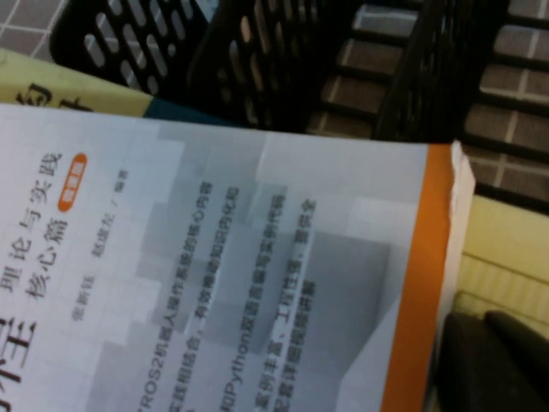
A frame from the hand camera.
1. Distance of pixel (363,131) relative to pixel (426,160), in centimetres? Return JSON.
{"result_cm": 17.1}
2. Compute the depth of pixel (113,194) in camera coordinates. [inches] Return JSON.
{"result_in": 5.2}
